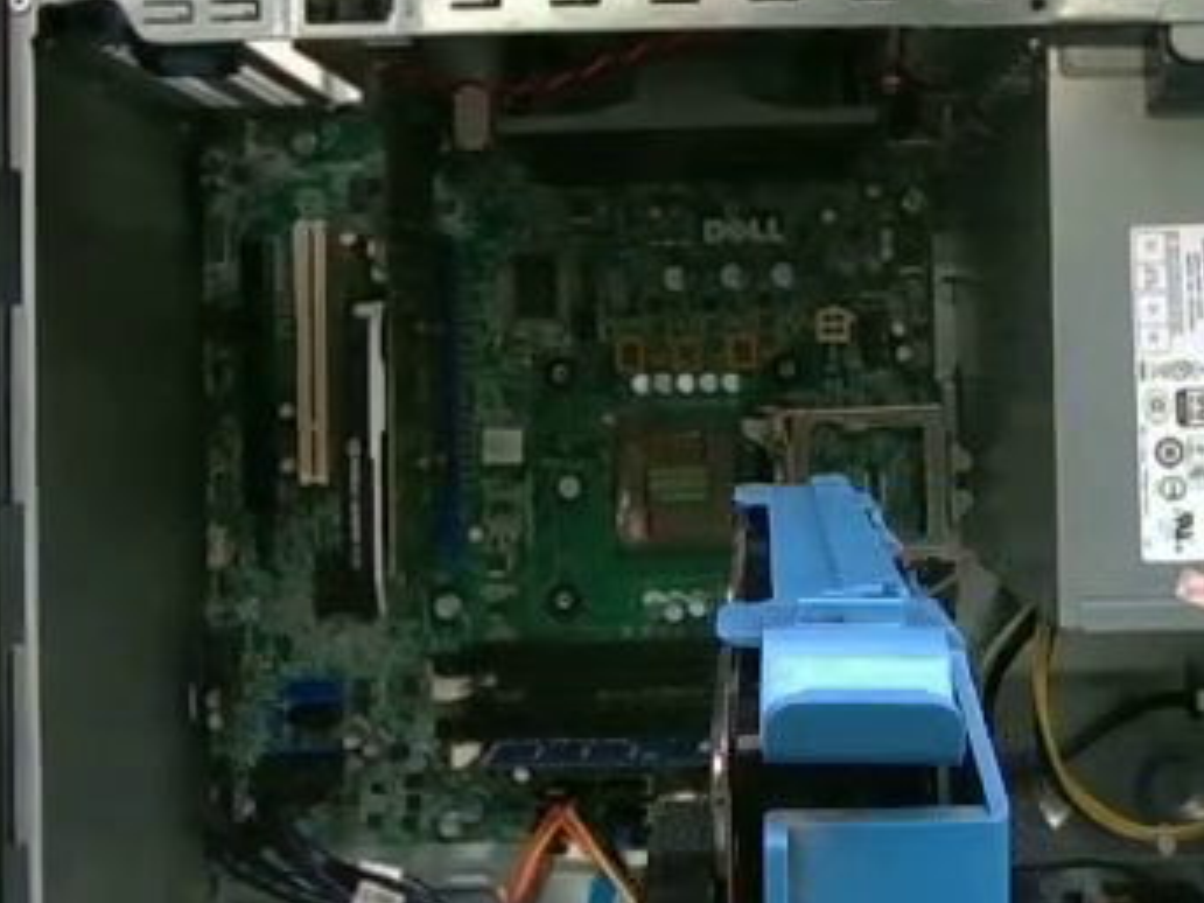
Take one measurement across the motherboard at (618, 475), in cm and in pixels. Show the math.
True span ≈ 24.3 cm
Edge pixels: (210, 478), (952, 473)
Span in pixels = √((952 − 210)² + (478 − 473)²) = 742 px
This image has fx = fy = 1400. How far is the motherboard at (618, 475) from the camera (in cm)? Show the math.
Distance = focal length × true span / span in pixels = 1400 × 24.3 / 742 = 45.8 cm
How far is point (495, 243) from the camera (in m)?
0.461
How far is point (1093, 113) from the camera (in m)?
0.322
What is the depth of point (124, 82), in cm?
39.8
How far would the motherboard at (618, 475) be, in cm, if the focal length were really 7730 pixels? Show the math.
Distance = focal length × true span / span in pixels = 7730 × 24.3 / 742 = 253.2 cm
